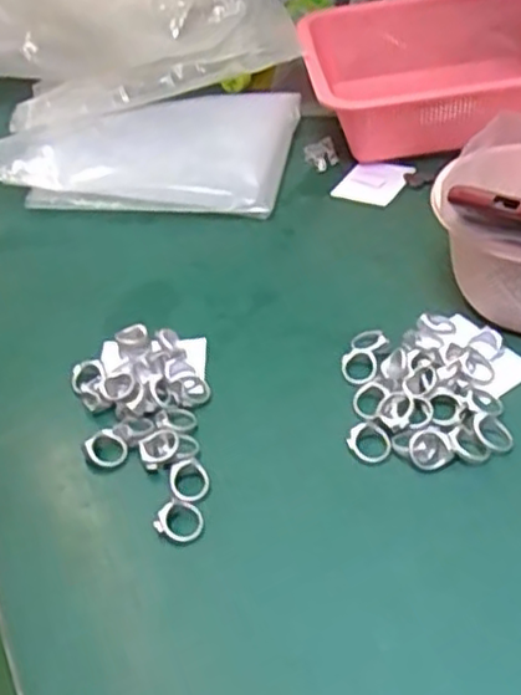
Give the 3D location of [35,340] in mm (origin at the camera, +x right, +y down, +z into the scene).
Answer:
(-160, -6, 588)

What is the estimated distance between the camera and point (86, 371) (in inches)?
21.48

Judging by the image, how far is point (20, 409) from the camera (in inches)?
21.06

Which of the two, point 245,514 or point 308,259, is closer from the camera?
point 245,514

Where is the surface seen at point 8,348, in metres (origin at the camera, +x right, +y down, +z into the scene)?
(-0.179, 0.000, 0.586)

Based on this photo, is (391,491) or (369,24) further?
(369,24)

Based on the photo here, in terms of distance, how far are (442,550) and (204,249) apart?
0.32 metres

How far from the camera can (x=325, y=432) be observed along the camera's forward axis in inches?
19.80

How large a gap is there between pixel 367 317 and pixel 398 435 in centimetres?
11.6

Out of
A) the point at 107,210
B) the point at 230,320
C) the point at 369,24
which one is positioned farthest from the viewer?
the point at 369,24

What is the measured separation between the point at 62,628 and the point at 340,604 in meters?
0.14

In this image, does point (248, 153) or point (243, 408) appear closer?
point (243, 408)

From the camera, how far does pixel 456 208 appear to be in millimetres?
501

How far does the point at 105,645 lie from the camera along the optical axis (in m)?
0.41

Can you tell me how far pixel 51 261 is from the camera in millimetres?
668

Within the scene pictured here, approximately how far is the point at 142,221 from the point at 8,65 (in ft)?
0.96

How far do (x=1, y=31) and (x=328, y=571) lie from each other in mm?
665

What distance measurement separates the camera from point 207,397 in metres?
0.54

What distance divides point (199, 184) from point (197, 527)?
0.33 m

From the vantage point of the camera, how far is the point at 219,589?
0.43 metres

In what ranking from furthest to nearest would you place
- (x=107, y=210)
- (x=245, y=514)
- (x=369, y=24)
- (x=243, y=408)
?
1. (x=369, y=24)
2. (x=107, y=210)
3. (x=243, y=408)
4. (x=245, y=514)

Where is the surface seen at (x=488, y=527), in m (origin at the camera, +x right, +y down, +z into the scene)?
(0.122, 0.095, 0.448)

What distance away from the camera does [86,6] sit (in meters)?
0.78
